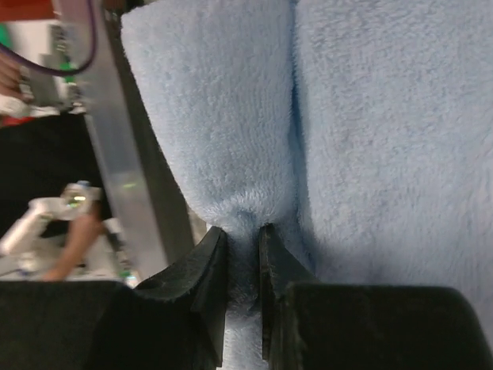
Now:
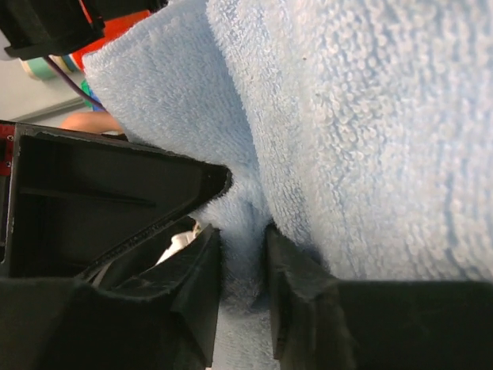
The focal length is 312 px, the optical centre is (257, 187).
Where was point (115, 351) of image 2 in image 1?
on the gripper
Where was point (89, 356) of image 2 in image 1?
on the gripper
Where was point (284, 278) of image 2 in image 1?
on the gripper
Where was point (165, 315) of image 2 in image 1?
on the gripper
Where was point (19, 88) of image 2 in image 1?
out of view
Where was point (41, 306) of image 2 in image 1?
on the gripper
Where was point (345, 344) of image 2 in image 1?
on the gripper
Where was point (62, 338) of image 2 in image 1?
on the gripper
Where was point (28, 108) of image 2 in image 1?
out of view
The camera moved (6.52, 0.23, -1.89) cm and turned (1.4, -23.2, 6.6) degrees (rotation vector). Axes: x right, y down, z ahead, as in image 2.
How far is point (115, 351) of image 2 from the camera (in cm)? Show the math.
Same point in image 1: it moves with the camera, so can't triangulate
Estimated depth ~ 4.5 cm
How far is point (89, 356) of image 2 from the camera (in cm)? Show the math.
Same point in image 1: it moves with the camera, so can't triangulate
Estimated depth ~ 3.9 cm
